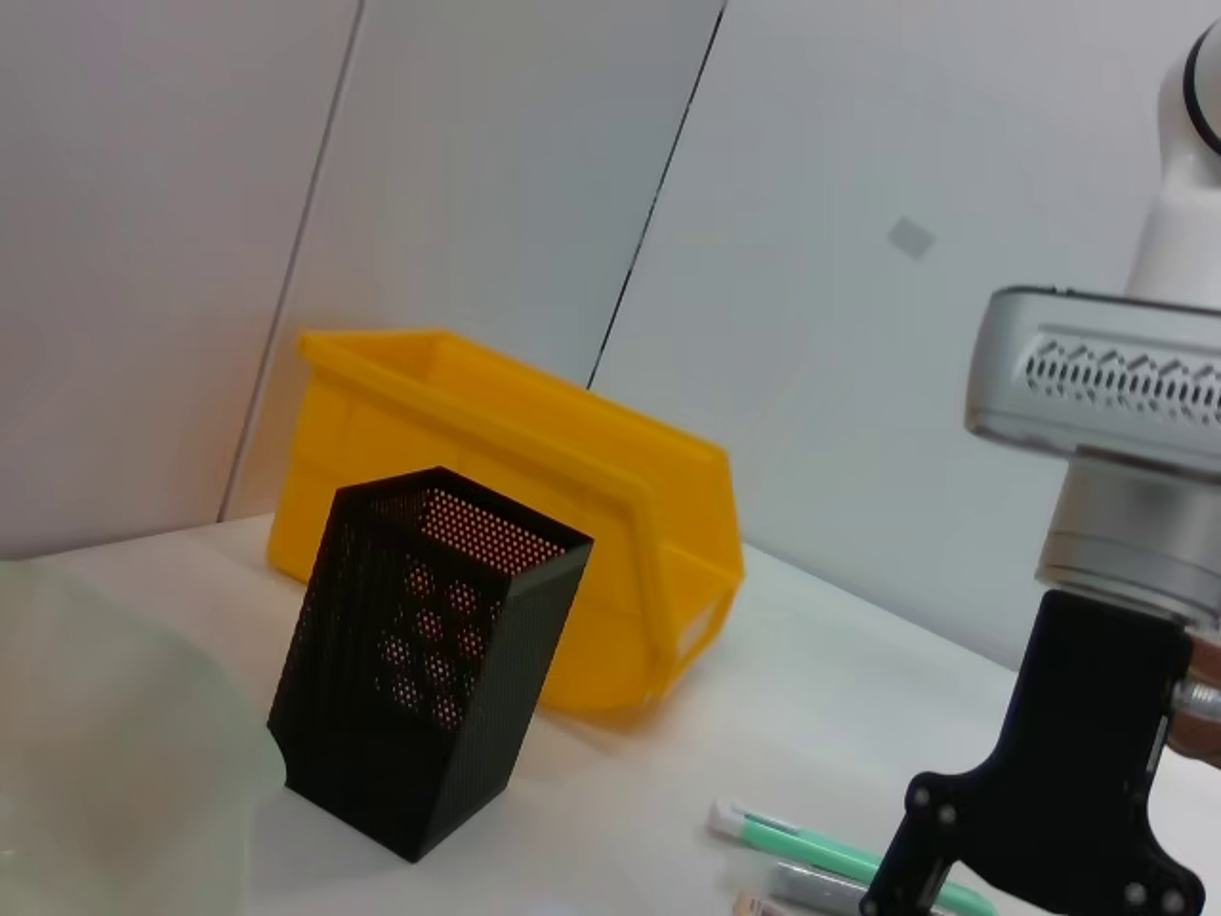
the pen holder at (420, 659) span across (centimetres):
9.6
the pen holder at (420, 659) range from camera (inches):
15.1
